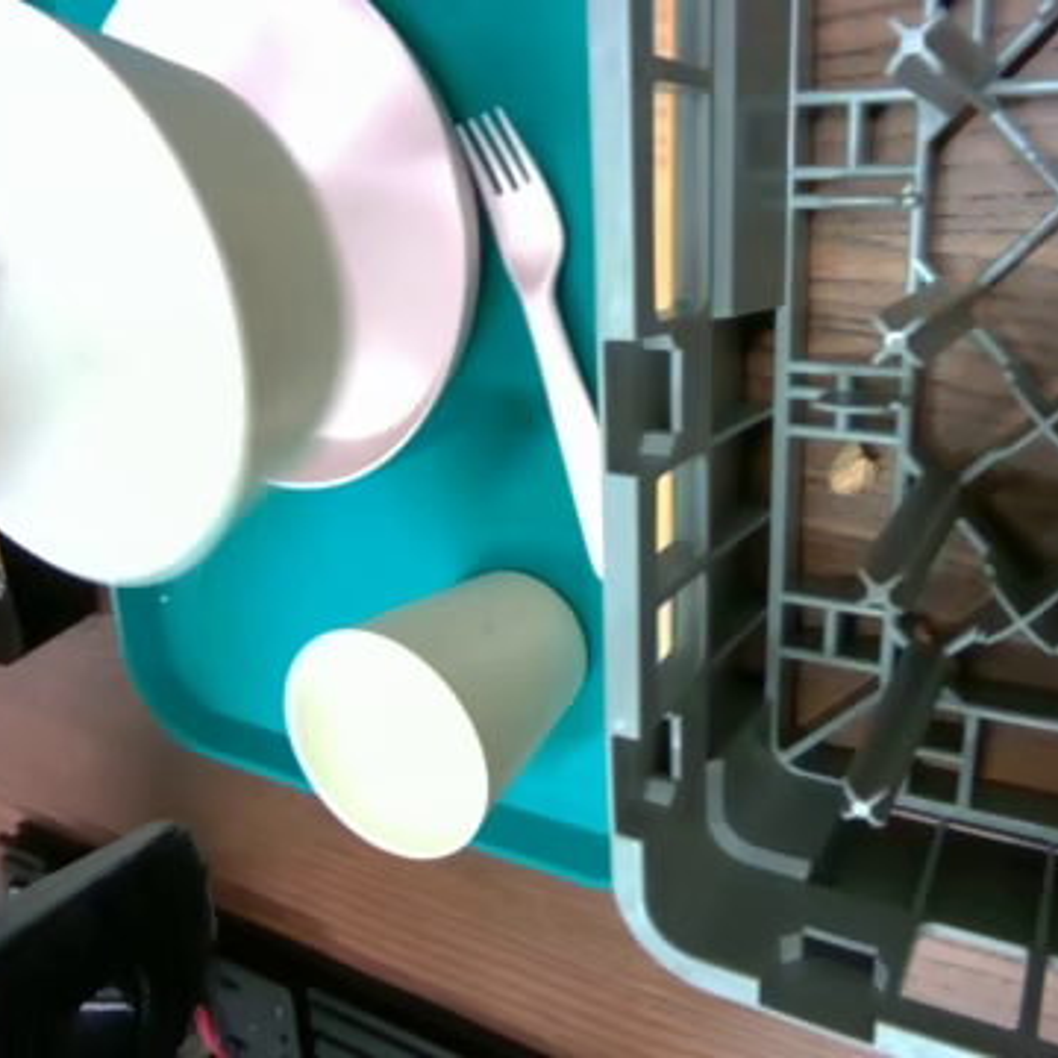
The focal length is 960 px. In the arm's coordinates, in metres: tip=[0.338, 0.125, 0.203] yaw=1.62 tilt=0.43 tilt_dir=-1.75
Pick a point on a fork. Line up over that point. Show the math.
Fork: at (521, 204)
Spot straight below the gripper: (955, 435)
Gap right in the picture: about -0.139 m
Gap up in the picture: about 0.062 m
Picture right, in the arm's axes = (cos(yaw), sin(yaw)) = (cos(1.62), sin(1.62)) = (-0.049, 0.999)
Picture up, in the arm's axes = (-sin(yaw), cos(yaw)) = (-0.999, -0.049)
Move = gap right * picture right + gap up * picture up = -0.139 * (-0.049, 0.999) + 0.062 * (-0.999, -0.049) = (-0.055, -0.142) m
Goal = tip + move = (0.338, 0.125) + (-0.055, -0.142) = (0.283, -0.017) m
Distance to move = sqrt((-0.055)^2 + (-0.142)^2) = 0.152 m
Lined up before the move (within 0.02 m)? 0.152 >= 0.02, so no
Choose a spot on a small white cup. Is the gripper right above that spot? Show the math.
Small white cup: at (427, 695)
Spot straight below the gripper: (955, 435)
Gap right in the picture: about -0.130 m
Gap up in the picture: about -0.073 m
Picture right, in the arm's axes = (cos(yaw), sin(yaw)) = (cos(1.62), sin(1.62)) = (-0.049, 0.999)
Picture up, in the arm's axes = (-sin(yaw), cos(yaw)) = (-0.999, -0.049)
Move = gap right * picture right + gap up * picture up = -0.130 * (-0.049, 0.999) + (-0.073) * (-0.999, -0.049) = (0.079, -0.126) m
Goal = tip + move = (0.338, 0.125) + (0.079, -0.126) = (0.417, -0.001) m
Distance to move = sqrt(0.079^2 + (-0.126)^2) = 0.149 m
Lined up (within 0.02 m)? 0.149 >= 0.02, so no
